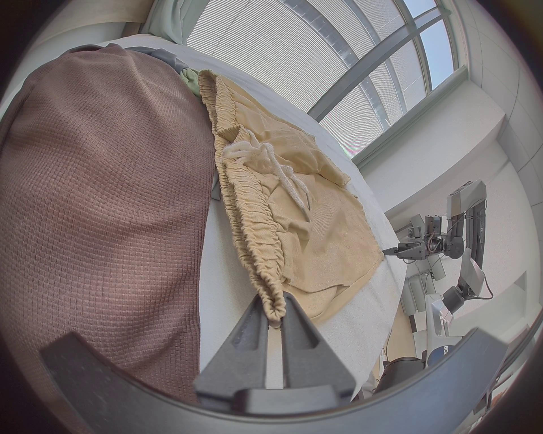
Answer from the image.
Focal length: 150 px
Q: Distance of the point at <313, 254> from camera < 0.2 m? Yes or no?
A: Yes
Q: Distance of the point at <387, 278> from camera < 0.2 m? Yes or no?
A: No
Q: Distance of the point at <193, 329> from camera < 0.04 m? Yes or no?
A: No
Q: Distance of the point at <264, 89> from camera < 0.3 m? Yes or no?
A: No
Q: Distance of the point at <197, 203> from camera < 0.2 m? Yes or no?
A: Yes
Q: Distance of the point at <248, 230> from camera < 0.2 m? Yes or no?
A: Yes
